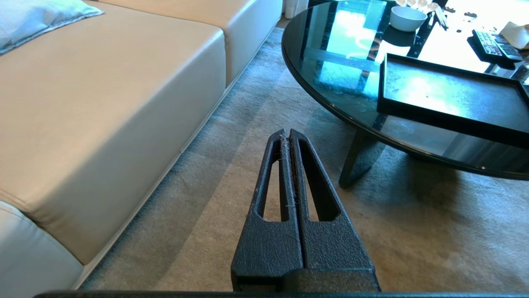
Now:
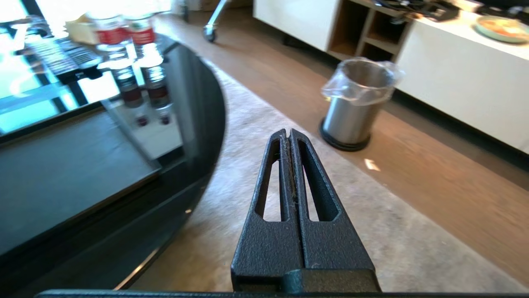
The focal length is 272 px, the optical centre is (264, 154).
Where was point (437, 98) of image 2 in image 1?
out of view
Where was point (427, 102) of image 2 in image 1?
out of view
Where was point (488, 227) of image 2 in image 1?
out of view
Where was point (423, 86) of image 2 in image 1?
out of view
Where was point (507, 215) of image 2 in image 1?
out of view
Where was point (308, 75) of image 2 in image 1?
hidden
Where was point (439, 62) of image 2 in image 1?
out of view
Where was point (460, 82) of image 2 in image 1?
out of view
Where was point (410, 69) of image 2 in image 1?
out of view
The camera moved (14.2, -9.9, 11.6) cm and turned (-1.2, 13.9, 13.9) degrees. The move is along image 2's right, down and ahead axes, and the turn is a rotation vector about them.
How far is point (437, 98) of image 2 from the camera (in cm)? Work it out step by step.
Match in image 1: out of view, so can't triangulate
Depth ≈ 116.8 cm
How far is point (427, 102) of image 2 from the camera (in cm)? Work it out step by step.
Match in image 1: out of view, so can't triangulate
Depth ≈ 121.0 cm
